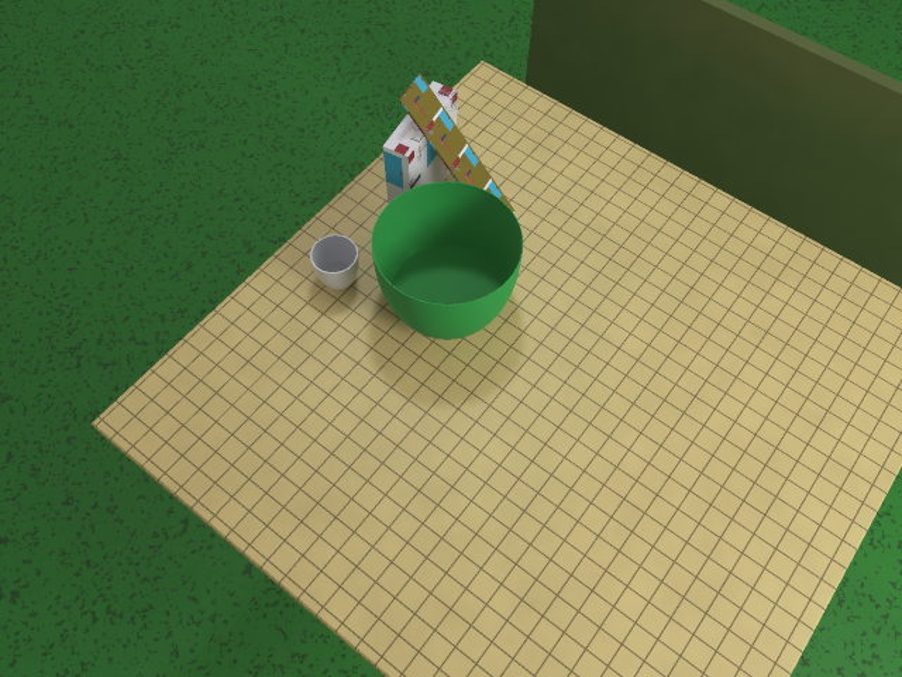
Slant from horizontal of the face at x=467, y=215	82 degrees
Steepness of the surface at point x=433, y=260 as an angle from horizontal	0 degrees
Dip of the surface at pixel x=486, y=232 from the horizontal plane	79 degrees
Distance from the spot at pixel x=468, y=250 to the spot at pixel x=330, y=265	177 mm
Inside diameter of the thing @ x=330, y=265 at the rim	54 mm
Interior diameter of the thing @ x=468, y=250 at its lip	172 mm
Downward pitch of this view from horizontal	60 degrees
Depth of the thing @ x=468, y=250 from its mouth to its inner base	104 mm
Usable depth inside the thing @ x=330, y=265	45 mm
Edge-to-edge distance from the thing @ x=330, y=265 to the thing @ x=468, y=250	26 mm
